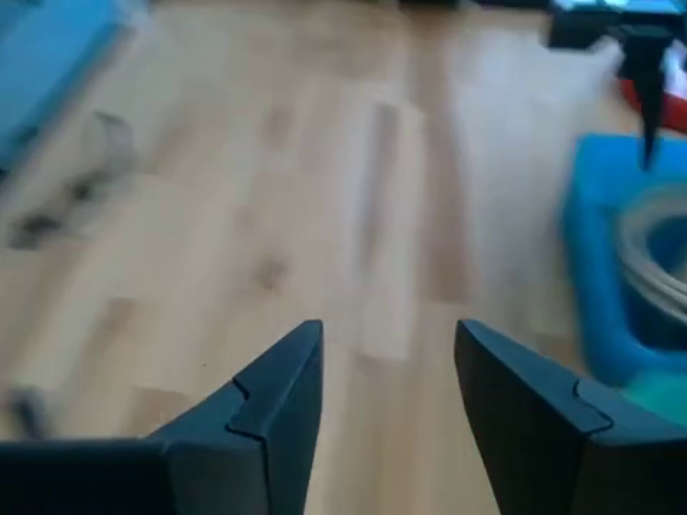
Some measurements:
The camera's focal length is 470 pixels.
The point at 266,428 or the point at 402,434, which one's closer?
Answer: The point at 266,428
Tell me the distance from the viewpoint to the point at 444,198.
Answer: 40.9 centimeters
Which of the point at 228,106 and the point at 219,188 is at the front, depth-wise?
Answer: The point at 219,188
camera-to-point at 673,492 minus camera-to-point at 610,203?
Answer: -35.2 centimeters
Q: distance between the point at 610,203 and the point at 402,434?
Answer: 27.0 centimeters
